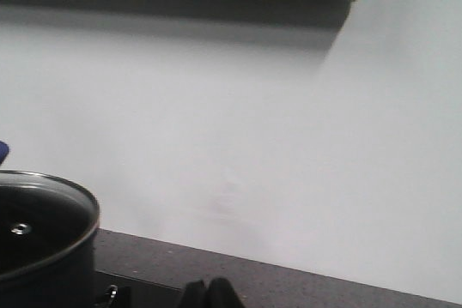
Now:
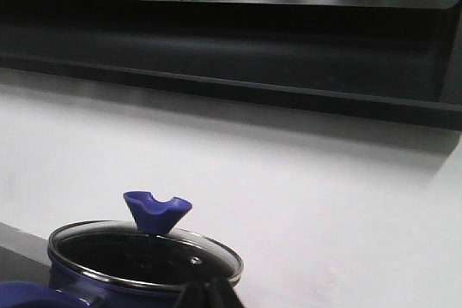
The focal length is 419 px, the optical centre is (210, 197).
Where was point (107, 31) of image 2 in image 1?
out of view
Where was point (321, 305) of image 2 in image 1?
[224, 217]
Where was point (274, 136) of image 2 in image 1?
[140, 29]
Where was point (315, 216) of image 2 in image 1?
[204, 122]
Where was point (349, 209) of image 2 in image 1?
[239, 109]
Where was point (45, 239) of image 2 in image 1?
out of view
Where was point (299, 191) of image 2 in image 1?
[181, 95]
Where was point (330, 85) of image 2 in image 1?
out of view
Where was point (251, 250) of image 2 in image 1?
[141, 171]
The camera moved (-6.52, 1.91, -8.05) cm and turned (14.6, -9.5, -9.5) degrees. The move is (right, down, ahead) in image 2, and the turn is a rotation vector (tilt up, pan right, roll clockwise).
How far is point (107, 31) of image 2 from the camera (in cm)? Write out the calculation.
Same point in image 1: out of view, so can't triangulate
Depth by eye ~ 66.7 cm
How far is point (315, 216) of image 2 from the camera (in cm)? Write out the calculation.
Same point in image 1: (204, 122)
Lens distortion: small
Corrected for the turn = (204, 122) rotated by (-14.6, 9.5, 9.5) degrees = (277, 235)
Shift in x = 277 - 315 = -38 px
Pixels from centre = 277 - 210 = 67 px
Depth = (focal length * move right - pixels from centre * move ahead) / shift = (419 * (-6.52) - 67 * (-8.05)) / (-38) = (-2731.88 - (-539.35)) / (-38) = -2192.53 / (-38) = 57.7 cm
